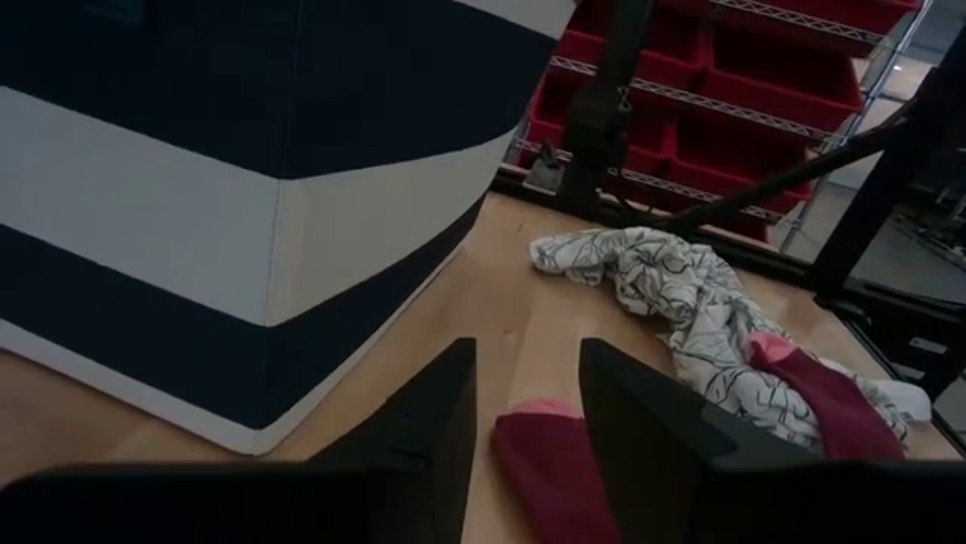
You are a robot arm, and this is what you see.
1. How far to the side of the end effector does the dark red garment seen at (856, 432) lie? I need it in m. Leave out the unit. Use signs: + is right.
0.232
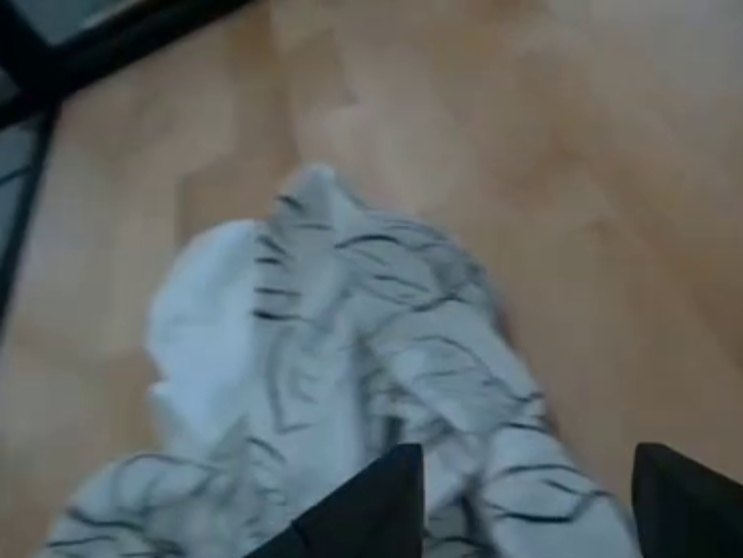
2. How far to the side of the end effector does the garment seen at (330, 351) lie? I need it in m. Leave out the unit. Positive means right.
-0.054
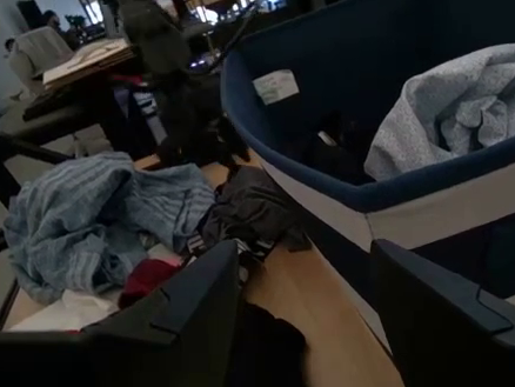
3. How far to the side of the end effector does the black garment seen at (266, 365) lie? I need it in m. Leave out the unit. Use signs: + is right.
-0.010
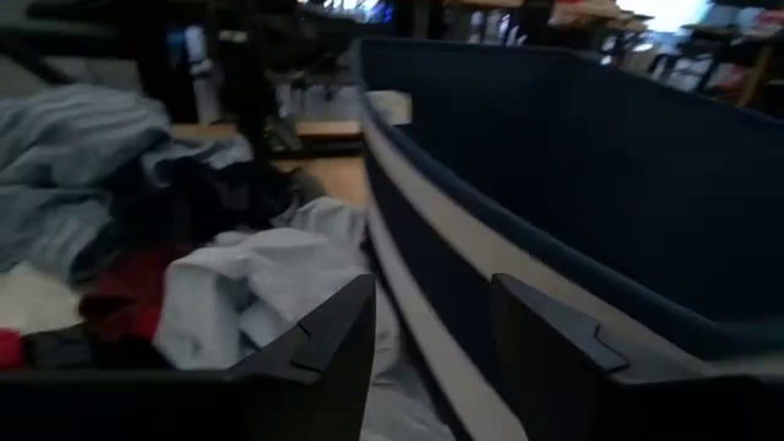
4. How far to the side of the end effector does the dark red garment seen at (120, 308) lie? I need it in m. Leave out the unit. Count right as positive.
-0.228
